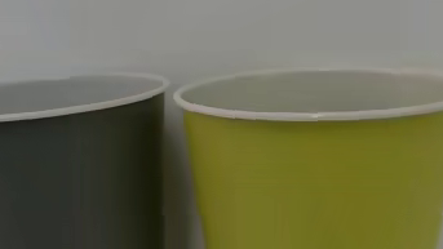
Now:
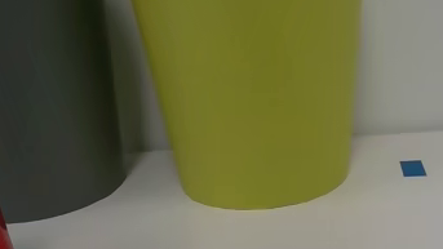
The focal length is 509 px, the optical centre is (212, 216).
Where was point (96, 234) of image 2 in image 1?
out of view
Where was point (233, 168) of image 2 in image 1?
out of view
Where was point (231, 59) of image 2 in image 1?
out of view
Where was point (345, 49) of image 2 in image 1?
out of view
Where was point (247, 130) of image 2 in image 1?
out of view
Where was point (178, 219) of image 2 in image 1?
out of view
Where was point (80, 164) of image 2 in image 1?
out of view
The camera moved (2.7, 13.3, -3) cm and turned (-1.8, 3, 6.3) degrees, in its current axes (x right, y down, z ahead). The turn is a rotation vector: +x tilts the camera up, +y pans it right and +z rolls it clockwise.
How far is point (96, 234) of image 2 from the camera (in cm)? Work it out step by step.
Match in image 1: out of view, so can't triangulate
Estimated depth ≈ 41.5 cm
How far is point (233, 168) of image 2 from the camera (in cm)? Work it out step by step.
Match in image 1: out of view, so can't triangulate
Estimated depth ≈ 40.2 cm
